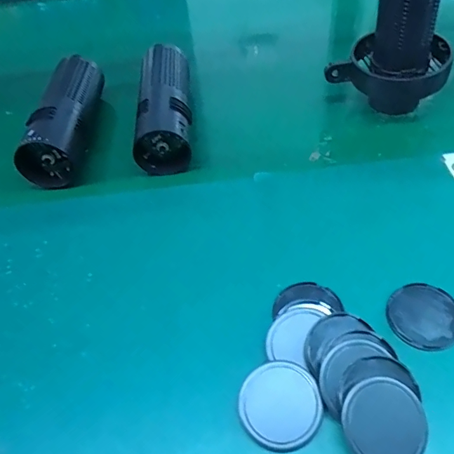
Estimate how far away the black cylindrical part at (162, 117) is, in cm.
47.6
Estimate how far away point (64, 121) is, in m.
0.455
